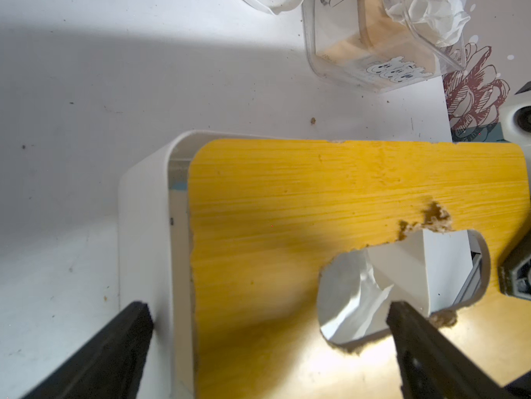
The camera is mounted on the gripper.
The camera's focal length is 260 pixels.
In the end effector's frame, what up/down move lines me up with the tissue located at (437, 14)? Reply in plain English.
The TCP, moving up or down in the gripper's own frame to center on the tissue located at (437, 14), needs to go 3.7 inches up.
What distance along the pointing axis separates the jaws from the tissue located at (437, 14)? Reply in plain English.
Projected onto the approach axis, the distance from the fingertips to the tissue located at (437, 14) comes to 7.6 inches.
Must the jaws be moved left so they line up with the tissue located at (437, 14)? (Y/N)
N.
